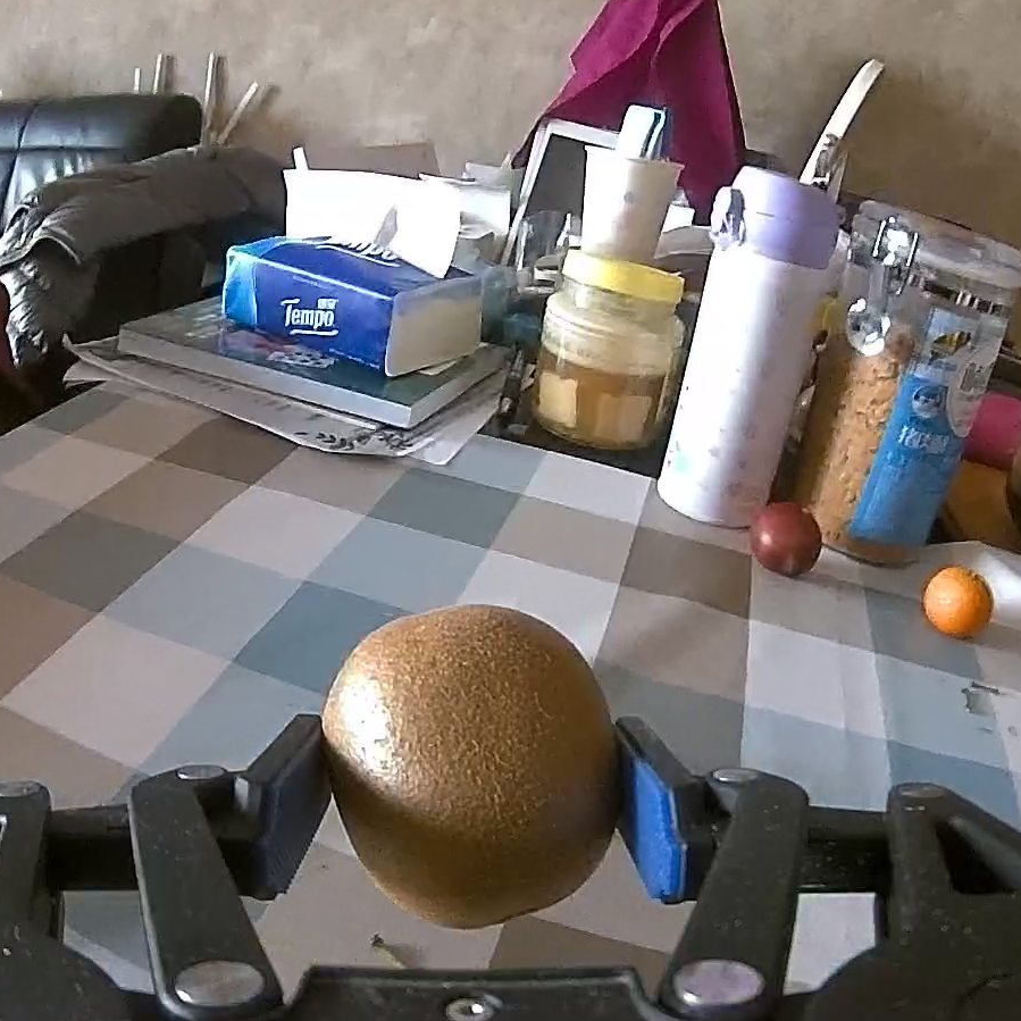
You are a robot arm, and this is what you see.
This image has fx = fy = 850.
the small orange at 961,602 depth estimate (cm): 38
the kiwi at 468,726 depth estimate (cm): 13
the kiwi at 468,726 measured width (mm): 46
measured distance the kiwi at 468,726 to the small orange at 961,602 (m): 0.35
